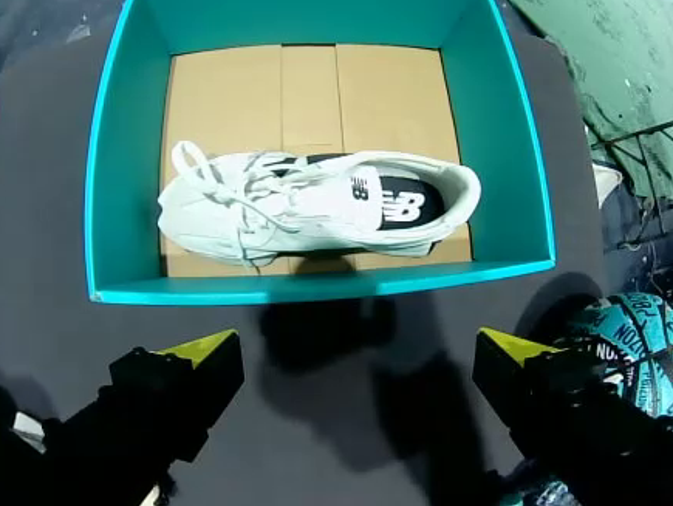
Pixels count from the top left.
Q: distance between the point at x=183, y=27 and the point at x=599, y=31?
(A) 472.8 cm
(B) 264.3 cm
B

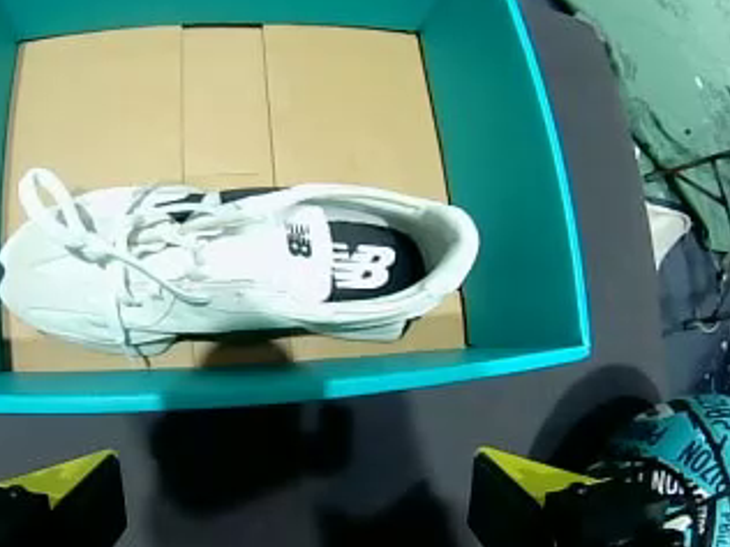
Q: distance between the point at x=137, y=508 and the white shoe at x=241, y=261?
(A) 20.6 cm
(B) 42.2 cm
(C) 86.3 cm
A

